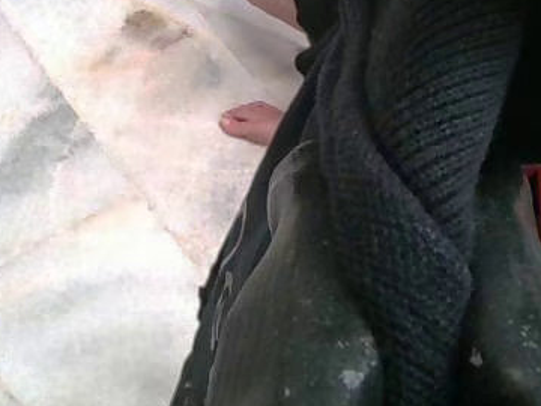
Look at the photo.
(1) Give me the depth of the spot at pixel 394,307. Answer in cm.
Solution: 5.5 centimeters
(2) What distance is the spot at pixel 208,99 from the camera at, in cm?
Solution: 98.3 centimeters
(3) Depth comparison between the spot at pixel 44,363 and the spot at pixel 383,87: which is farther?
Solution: The spot at pixel 44,363
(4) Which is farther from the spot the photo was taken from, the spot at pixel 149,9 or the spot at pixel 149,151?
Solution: The spot at pixel 149,9
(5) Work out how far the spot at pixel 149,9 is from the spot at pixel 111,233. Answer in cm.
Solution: 42.8 centimeters
